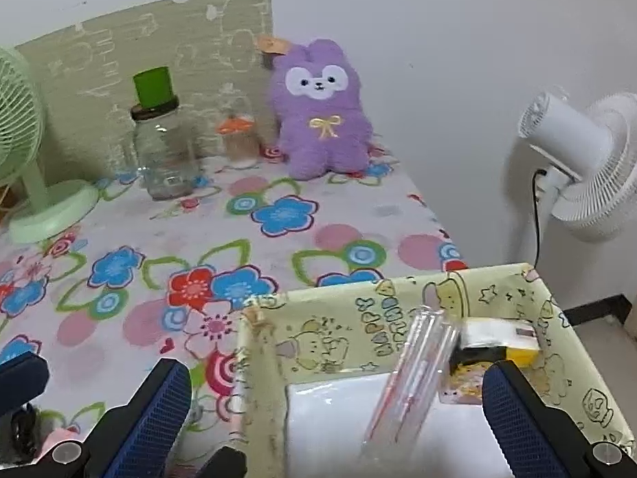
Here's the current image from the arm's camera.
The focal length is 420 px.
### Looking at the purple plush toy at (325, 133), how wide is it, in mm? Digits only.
123

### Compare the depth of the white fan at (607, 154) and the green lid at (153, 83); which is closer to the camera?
green lid

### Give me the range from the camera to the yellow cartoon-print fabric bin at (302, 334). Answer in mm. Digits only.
276

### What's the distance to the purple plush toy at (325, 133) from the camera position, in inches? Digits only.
22.6

